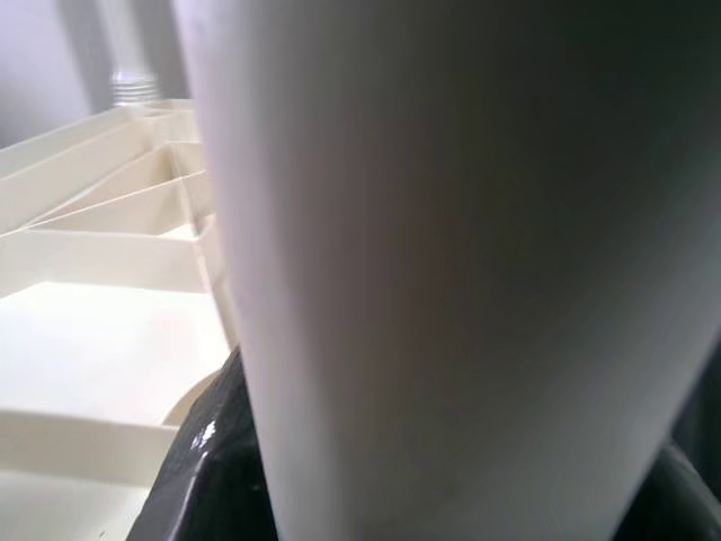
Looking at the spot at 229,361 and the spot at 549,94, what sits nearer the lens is the spot at 549,94.
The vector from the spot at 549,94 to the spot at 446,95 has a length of 1cm.
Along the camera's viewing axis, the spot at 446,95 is 4cm out.
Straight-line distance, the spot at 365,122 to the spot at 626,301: 3cm.
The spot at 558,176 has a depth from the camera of 4cm.
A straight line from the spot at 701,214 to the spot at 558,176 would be 2cm long.
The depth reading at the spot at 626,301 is 5cm.
